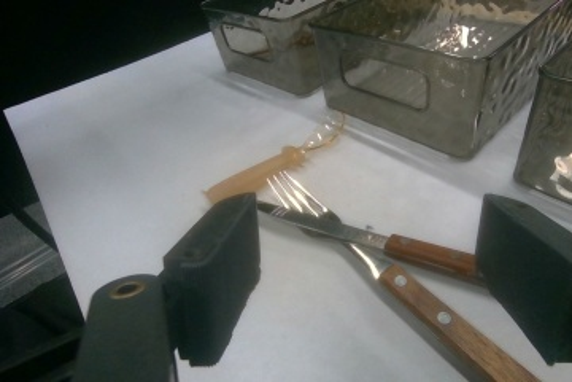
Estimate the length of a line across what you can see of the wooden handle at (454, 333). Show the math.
Physical size ≈ 1.4 cm
Edge pixels: (445, 345), (465, 320)
Size in pixels = √((465 − 445)² + (345 − 320)²) = 32 px
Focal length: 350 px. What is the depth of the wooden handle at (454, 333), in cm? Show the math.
Distance = focal length × physical size ÷ size in pixels = 350 × 1.4 ÷ 32 = 15.3 cm
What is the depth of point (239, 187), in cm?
25.2
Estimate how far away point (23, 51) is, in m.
0.636
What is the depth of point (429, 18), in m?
0.418
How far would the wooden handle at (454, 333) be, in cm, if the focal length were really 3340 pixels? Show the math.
Distance = focal length × physical size ÷ size in pixels = 3340 × 1.4 ÷ 32 = 146.1 cm
